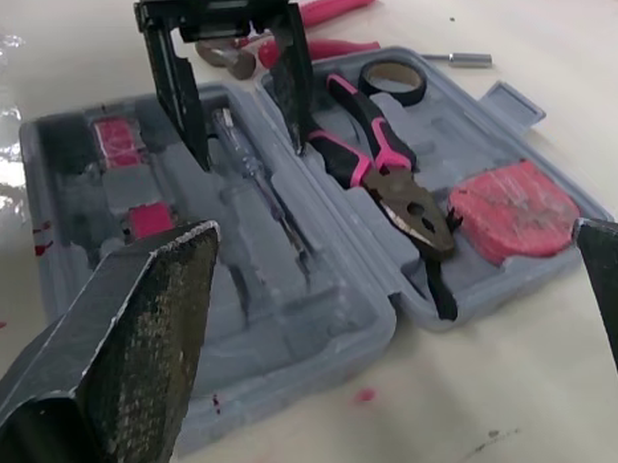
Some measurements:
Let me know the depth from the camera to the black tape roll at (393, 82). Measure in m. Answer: 0.331 m
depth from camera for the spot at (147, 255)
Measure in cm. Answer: 7.5 cm
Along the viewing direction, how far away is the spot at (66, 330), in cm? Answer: 6.4 cm
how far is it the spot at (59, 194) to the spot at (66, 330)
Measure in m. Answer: 0.222 m
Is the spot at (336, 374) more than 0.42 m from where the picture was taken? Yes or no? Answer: No
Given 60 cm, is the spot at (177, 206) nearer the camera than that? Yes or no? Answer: Yes
